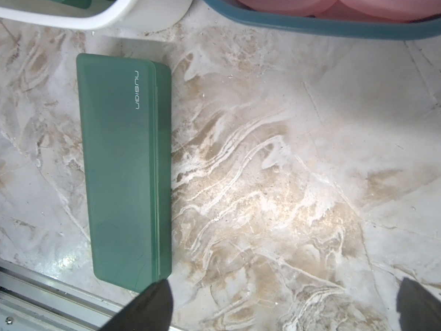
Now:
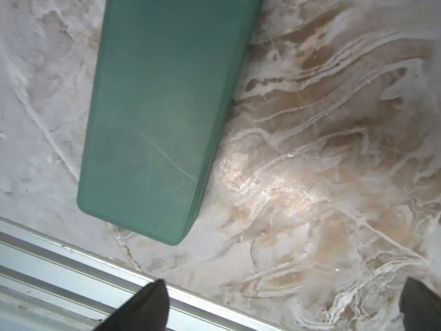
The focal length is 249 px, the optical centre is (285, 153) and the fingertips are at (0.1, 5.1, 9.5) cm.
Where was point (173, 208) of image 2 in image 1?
[143, 269]
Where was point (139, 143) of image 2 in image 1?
[119, 229]
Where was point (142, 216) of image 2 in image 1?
[128, 277]
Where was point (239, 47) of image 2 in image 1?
[153, 158]
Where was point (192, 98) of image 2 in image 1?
[137, 196]
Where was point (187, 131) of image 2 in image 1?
[138, 219]
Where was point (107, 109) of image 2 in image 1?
[97, 213]
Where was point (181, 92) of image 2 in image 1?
[131, 193]
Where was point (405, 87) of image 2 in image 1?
[277, 156]
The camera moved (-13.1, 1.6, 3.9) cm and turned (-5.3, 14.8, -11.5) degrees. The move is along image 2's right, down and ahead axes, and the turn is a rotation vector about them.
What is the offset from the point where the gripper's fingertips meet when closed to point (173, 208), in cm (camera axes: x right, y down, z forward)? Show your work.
Match in image 1: (143, 269)
Lens distortion: small
Without the rotation = (143, 269) rotated by (5.3, -14.8, 11.5) degrees = (25, 222)
Shift in x = 25 - 173 = -148 px
Pixels from centre = 25 - 285 = -260 px
Depth = (focal length × move right - pixels from centre × move ahead) / shift = (249 × (-13.1) - (-260) × 3.9) / (-148) = (-3261.9 - (-1014)) / (-148) = -2247.9 / (-148) = 15.2 cm
Right of the camera ≈ -6.9 cm
Down from the camera ≈ 3.1 cm
From the fingertips = (right, down, depth) - fingertips = (-6.9, 3.1, 15.2) - (0.1, 5.1, 9.5) = (-7.0, -2.0, 5.7) cm
Between the fingers? no
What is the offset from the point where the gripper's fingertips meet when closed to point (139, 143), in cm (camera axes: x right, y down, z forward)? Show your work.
Match in image 1: (119, 229)
Lens distortion: small
Without the rotation = (119, 229) rotated by (5.3, -14.8, 11.5) degrees = (-5, 171)
Shift in x = -5 - 139 = -144 px
Pixels from centre = -5 - 285 = -290 px
Depth = (focal length × move right - pixels from centre × move ahead) / shift = (249 × (-13.1) - (-290) × 3.9) / (-144) = (-3261.9 - (-1131)) / (-144) = -2130.9 / (-144) = 14.8 cm
Right of the camera = (x - centre x) × depth / focal length = (139 - 285) × 14.8 / 249 = -8.7 cm
Down from the camera = (y - centre y) × depth / focal length = (143 - 153) × 14.8 / 249 = -0.6 cm
From the fingertips = (right, down, depth) - fingertips = (-8.7, -0.6, 14.8) - (0.1, 5.1, 9.5) = (-8.8, -5.7, 5.3) cm
Between the fingers? no
